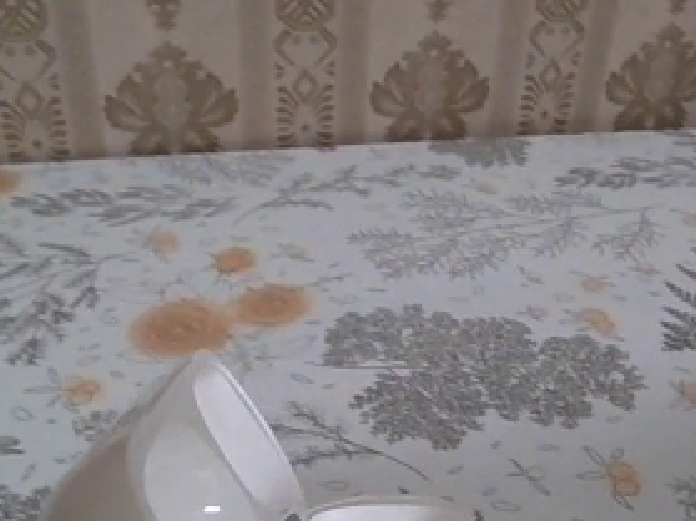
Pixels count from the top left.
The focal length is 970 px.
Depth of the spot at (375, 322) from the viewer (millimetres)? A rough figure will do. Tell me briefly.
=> 419 mm or so.
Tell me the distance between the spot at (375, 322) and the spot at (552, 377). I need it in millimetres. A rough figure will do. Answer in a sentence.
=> They're about 79 mm apart.
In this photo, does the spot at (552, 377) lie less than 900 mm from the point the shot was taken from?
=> Yes
